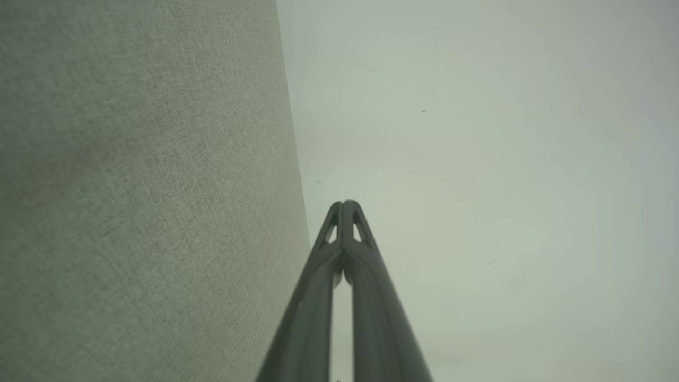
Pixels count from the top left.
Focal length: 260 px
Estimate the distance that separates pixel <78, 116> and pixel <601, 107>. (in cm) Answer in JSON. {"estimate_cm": 71.2}
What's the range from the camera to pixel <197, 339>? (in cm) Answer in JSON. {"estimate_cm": 19.0}
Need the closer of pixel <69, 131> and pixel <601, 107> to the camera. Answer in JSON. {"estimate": "pixel <69, 131>"}
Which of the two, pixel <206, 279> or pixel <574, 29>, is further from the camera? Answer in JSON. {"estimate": "pixel <574, 29>"}
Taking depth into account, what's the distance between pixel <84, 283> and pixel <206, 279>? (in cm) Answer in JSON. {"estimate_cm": 9.1}
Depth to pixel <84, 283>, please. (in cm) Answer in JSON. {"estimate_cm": 11.5}
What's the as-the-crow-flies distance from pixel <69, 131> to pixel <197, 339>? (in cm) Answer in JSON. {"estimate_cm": 16.1}
